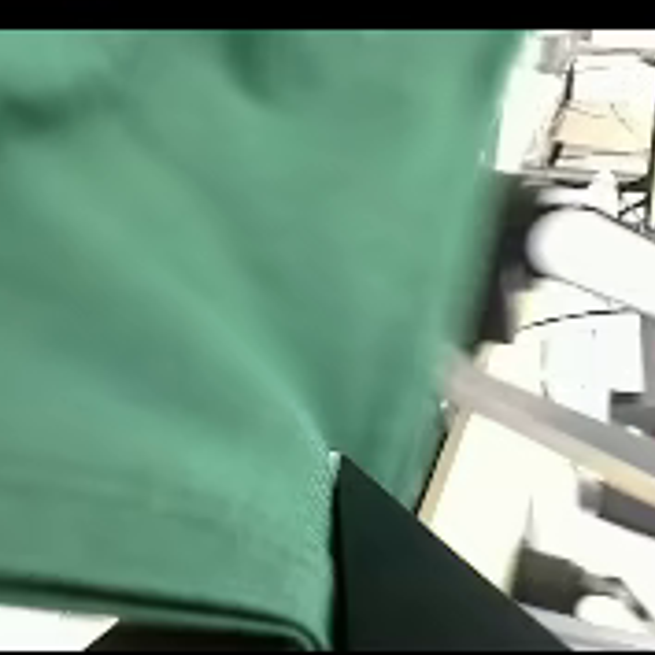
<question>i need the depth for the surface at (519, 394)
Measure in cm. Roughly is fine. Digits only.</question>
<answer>52</answer>
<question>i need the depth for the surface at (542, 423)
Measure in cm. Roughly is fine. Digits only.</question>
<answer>50</answer>
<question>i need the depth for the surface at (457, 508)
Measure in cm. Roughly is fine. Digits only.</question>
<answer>84</answer>
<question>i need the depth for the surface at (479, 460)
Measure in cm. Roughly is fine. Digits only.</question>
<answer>89</answer>
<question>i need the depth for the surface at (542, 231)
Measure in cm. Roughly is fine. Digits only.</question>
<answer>65</answer>
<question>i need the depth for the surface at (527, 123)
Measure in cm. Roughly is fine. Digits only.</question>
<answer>106</answer>
